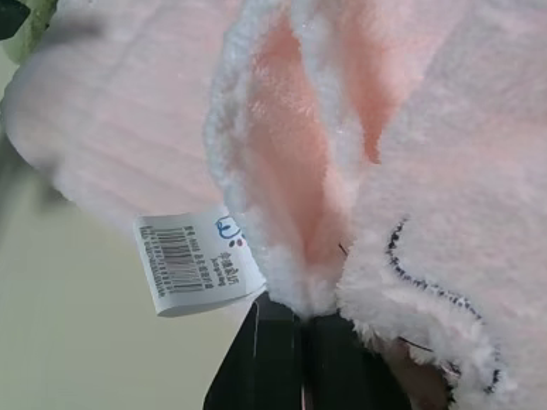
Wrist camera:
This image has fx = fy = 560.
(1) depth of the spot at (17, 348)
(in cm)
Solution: 26.4 centimeters
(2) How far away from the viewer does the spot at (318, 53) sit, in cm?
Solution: 13.3 centimeters
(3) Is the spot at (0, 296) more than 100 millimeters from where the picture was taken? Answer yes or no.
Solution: Yes
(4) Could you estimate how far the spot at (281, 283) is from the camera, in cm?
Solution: 11.5 centimeters
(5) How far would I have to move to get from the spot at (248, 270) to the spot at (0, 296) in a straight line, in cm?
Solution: 20.9 centimeters
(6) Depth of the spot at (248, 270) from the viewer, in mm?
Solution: 159 millimeters
